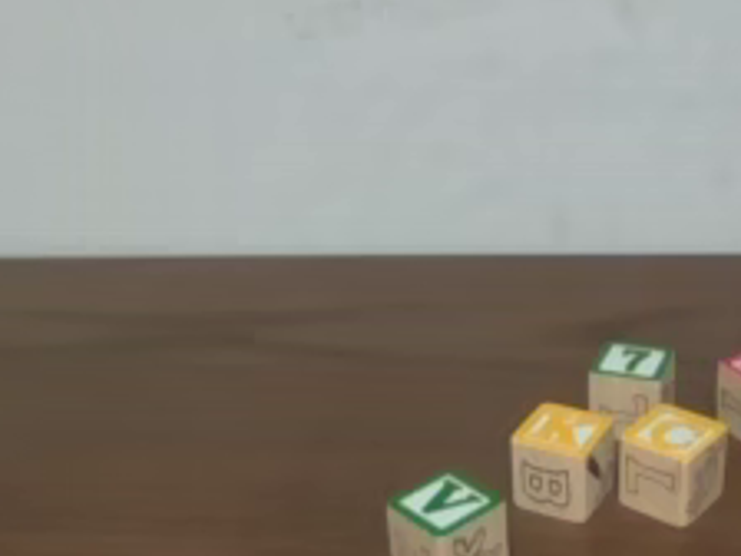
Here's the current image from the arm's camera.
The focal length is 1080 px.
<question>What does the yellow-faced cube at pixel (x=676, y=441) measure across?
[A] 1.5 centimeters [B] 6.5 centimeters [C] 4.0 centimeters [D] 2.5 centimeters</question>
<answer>[C]</answer>
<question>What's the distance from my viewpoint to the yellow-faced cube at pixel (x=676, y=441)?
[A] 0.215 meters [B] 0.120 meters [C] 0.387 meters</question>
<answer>[C]</answer>
